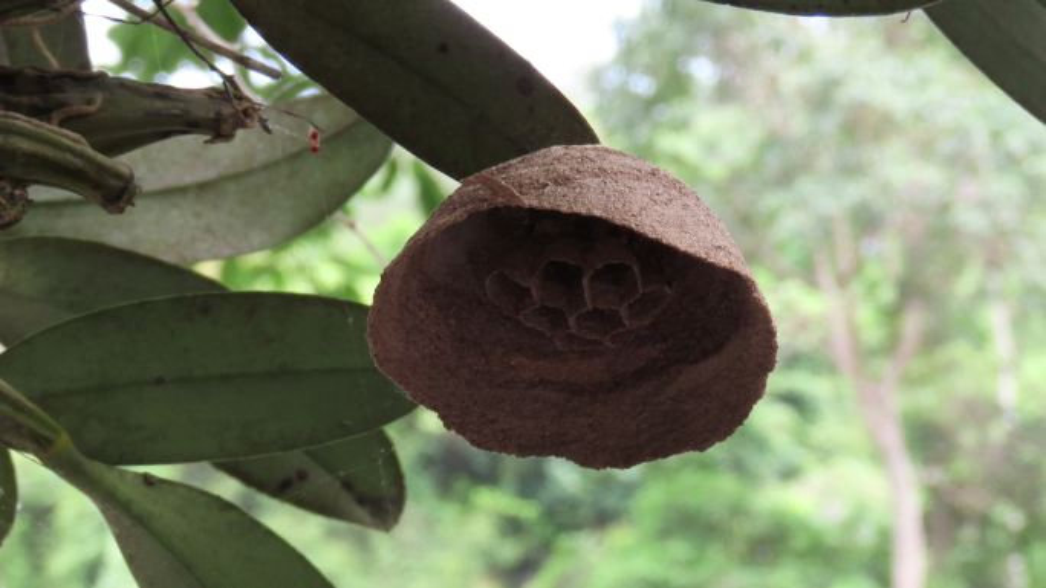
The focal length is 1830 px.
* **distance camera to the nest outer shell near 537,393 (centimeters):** 17.8
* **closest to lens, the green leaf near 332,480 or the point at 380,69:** point at 380,69
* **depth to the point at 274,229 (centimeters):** 22.9
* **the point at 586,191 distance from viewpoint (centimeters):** 16.1
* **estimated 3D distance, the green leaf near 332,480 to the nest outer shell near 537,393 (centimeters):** 5.0
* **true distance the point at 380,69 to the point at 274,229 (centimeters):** 5.2
